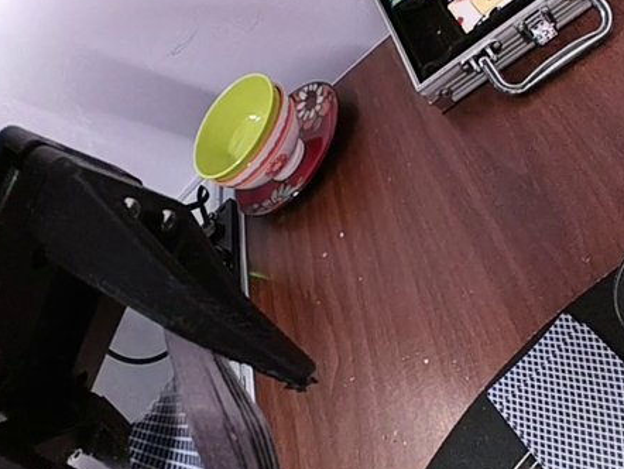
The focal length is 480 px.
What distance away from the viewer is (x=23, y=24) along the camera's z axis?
46.2 cm

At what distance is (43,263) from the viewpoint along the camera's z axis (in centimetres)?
11.5

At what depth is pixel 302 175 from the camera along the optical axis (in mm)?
441

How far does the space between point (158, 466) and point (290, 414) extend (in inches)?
10.05

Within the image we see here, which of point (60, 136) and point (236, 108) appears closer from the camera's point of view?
point (236, 108)

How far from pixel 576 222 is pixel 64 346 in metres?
0.257

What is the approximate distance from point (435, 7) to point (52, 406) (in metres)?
0.411

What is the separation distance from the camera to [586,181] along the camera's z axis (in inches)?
9.69

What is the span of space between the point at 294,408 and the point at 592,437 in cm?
22.2

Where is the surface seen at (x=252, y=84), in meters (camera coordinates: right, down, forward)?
(-0.059, -0.146, 0.449)

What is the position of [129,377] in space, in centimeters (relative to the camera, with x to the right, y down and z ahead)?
(-22.8, 17.6, 54.8)

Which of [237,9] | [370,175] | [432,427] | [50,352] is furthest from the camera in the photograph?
[237,9]

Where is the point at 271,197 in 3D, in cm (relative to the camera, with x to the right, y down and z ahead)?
(-3.9, -3.6, 45.9)

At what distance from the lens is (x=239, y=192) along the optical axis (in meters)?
0.503

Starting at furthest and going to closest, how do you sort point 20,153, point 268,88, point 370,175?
point 268,88 > point 370,175 > point 20,153

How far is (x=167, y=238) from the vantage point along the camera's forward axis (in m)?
0.142

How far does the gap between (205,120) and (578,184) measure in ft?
1.181

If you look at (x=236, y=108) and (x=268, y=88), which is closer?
(x=268, y=88)

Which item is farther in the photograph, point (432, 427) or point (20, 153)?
point (432, 427)

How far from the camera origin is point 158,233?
139mm

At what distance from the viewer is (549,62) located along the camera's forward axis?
11.21 inches

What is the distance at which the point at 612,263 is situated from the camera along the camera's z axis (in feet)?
0.714

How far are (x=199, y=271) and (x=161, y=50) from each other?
0.466 meters
